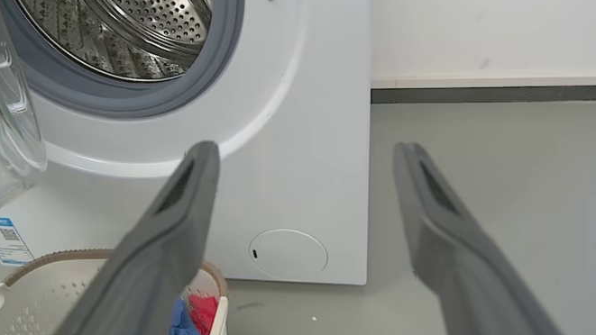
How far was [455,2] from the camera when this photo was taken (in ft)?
3.176

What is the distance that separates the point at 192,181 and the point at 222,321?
42.6 centimetres

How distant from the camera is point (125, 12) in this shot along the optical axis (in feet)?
2.803

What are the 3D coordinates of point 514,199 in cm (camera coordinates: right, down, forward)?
(40.0, 5.9, 83.4)

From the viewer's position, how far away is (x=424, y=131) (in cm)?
102.9

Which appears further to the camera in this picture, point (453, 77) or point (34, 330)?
point (453, 77)

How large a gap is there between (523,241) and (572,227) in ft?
0.319

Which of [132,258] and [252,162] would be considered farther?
[252,162]

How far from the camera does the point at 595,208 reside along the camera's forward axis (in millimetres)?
797

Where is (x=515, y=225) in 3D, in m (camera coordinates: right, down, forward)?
(0.376, 0.101, 0.783)

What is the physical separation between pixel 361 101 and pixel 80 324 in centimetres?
43.4

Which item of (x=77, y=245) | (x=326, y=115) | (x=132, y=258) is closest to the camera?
(x=132, y=258)

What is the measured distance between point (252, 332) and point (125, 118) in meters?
0.352

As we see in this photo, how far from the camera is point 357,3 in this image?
413 millimetres

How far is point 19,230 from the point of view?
2.258ft

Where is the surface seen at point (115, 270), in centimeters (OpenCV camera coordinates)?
(-3.2, 1.8, 7.8)

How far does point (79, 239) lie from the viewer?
2.236 feet

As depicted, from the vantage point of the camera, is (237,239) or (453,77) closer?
(237,239)

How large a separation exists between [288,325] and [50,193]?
0.387m

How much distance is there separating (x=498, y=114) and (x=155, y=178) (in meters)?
0.830

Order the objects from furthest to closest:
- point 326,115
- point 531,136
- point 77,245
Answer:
point 531,136 > point 77,245 > point 326,115

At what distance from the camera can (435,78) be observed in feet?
3.550

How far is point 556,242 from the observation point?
74.6 centimetres
